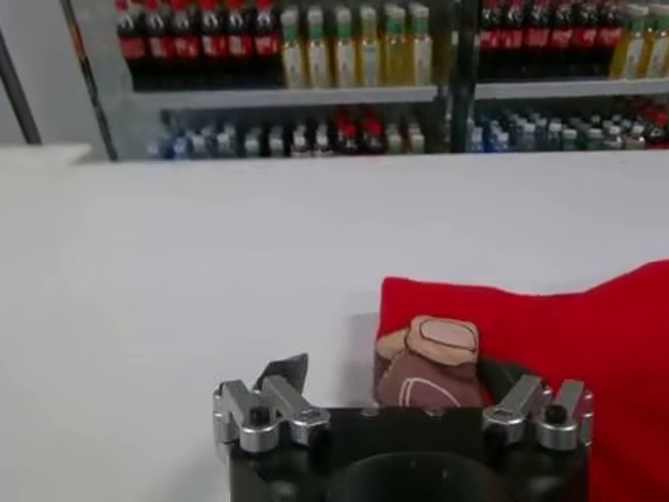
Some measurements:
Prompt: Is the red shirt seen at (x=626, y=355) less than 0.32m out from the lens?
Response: Yes.

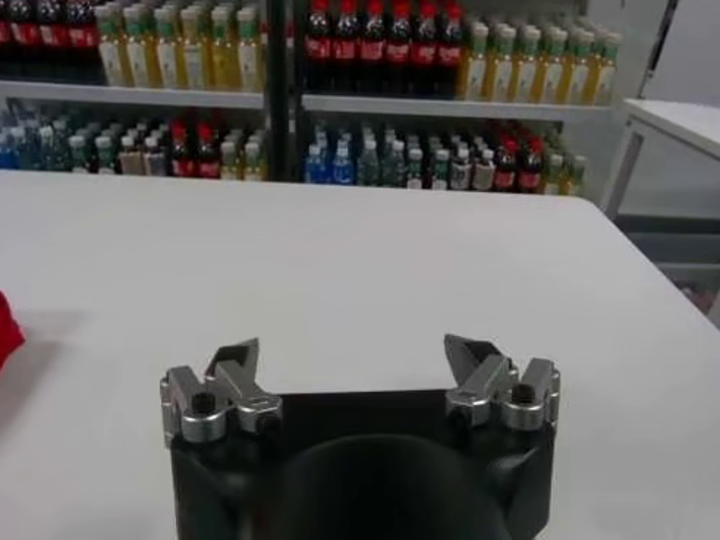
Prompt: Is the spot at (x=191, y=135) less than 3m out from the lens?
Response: Yes.

